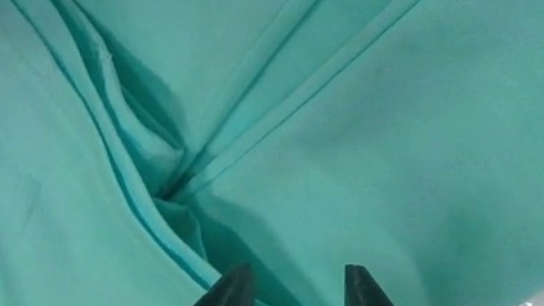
Work out how far the gripper fingertips are from the fabric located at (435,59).
[A] 10.9 centimetres
[B] 4.9 centimetres
[C] 7.3 centimetres
Answer: [C] 7.3 centimetres
